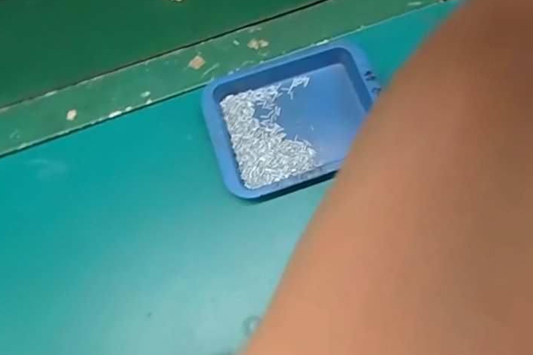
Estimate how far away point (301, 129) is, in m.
0.409
